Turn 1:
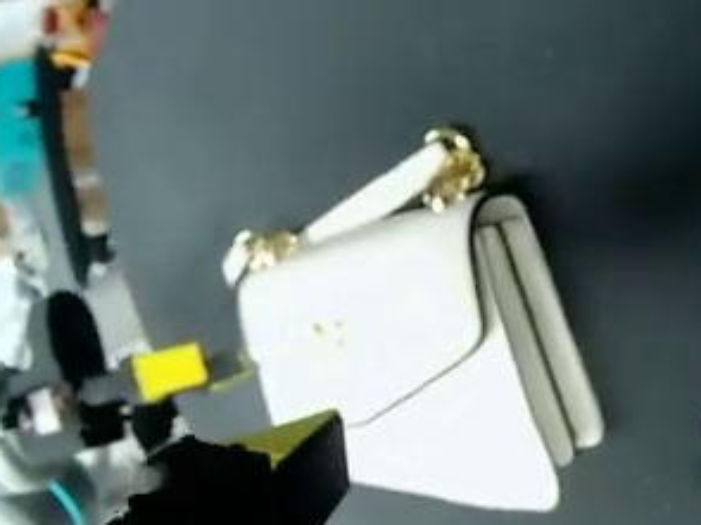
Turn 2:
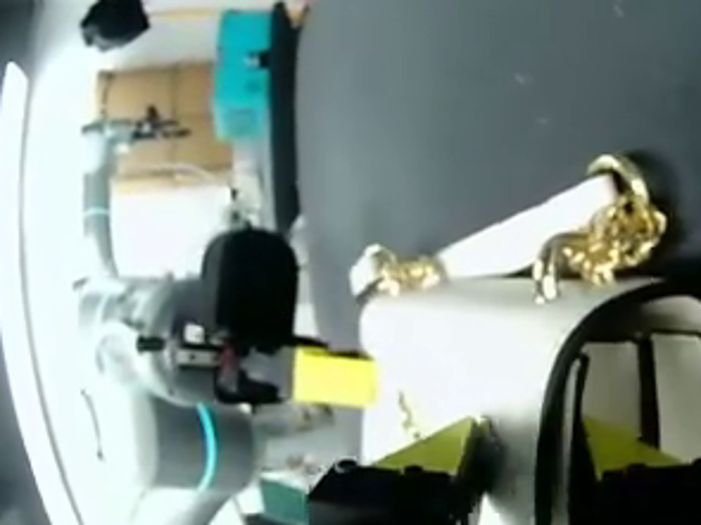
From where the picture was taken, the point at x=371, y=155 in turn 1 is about 26.9 centimeters away.
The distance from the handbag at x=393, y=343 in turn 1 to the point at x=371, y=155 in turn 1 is 10.5 centimeters.
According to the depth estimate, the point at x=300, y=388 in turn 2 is 23.8 centimeters from the camera.
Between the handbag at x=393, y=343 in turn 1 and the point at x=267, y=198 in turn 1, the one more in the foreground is the handbag at x=393, y=343 in turn 1.
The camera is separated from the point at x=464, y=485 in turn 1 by 21.8 centimeters.
